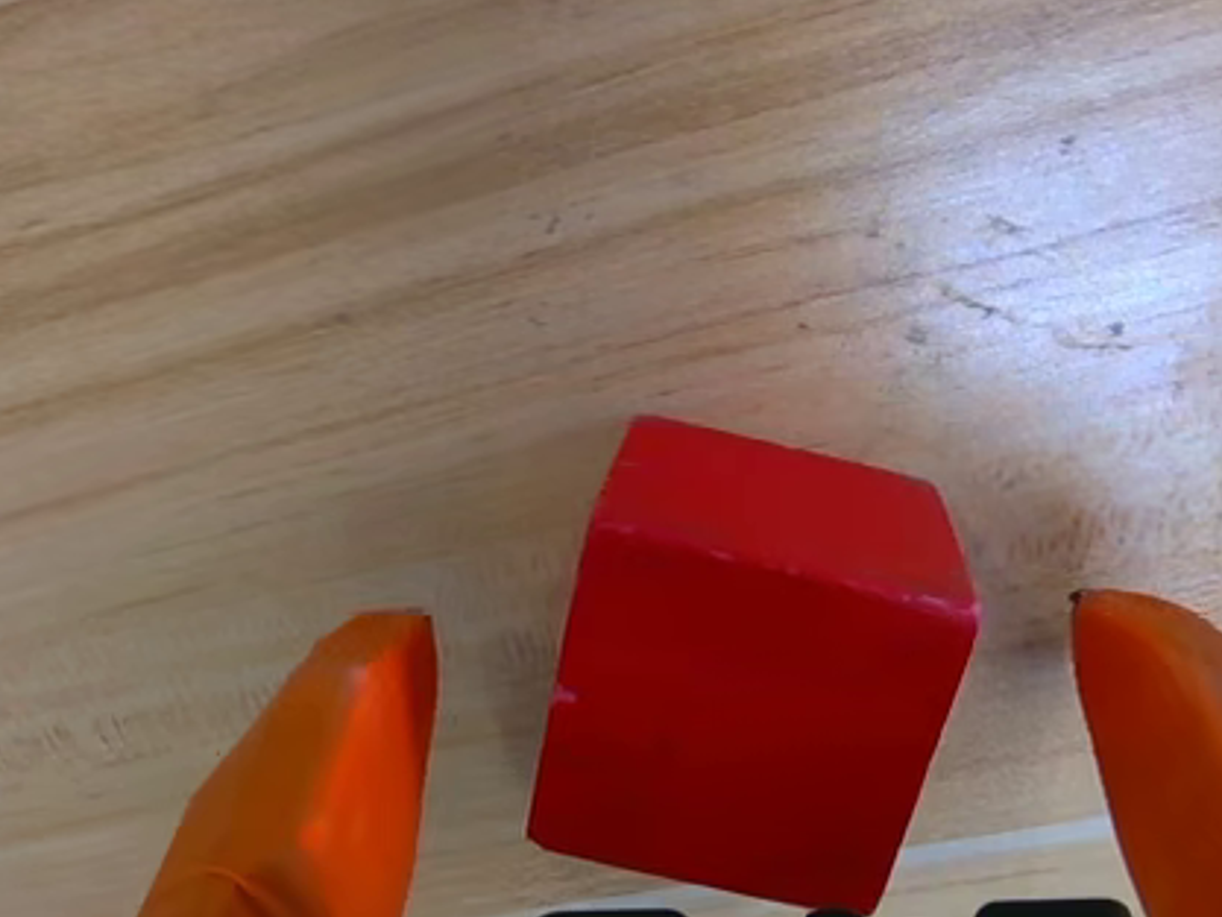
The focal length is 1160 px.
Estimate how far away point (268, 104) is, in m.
0.14
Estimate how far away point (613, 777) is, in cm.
11.3
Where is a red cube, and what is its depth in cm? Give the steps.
Location: (769, 634)
Opposite edges: (569, 625), (946, 713)
Size in the image = sqrt((946 - 569)**2 + (713 - 625)**2) = 387 px
True size ~ 3.6 cm
Distance = focal length * true size / size in the image = 1160 * 3.6 / 387 = 10.8 cm
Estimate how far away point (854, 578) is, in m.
0.10
